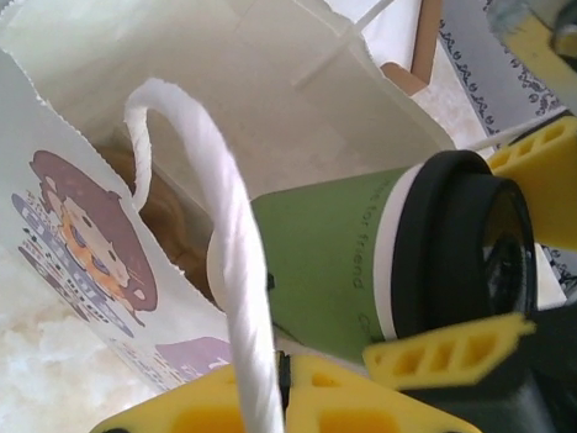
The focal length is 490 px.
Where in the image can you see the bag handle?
(228, 235)

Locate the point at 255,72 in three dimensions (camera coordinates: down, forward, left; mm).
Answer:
(-74, 247, 17)

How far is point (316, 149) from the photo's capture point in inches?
10.77

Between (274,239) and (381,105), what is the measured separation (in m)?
0.087

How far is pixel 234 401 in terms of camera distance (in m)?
0.072

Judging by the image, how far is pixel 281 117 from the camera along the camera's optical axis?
0.266 metres

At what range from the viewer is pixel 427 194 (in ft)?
0.490

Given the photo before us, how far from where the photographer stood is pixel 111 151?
36.7 centimetres

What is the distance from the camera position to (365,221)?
158 mm

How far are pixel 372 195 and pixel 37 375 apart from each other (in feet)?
0.995

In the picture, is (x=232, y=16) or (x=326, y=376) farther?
(x=232, y=16)

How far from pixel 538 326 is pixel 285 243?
9.5cm

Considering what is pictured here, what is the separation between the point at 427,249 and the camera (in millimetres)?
146

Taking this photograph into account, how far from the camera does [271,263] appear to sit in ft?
0.617

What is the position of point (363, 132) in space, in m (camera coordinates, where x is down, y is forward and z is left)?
(-0.043, 0.245, -0.038)

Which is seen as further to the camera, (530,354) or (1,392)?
(1,392)

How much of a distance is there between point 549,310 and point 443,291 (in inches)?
1.37
